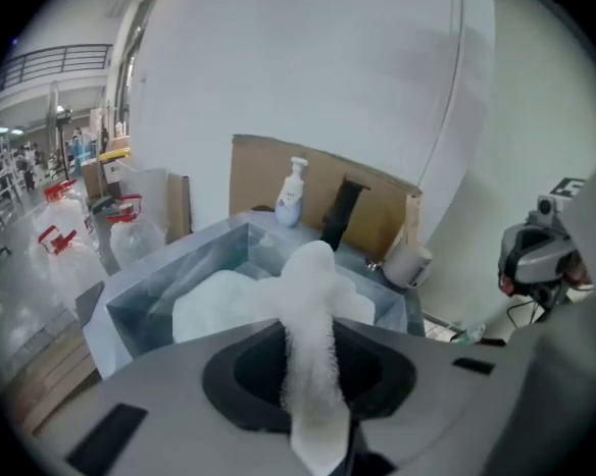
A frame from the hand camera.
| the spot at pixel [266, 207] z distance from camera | 491 mm |
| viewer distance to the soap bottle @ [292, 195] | 362 mm |
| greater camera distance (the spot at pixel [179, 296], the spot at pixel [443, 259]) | the spot at pixel [443, 259] |
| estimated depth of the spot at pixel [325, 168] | 393 mm |
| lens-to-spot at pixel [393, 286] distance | 303 mm |
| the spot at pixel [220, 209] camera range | 670 mm |
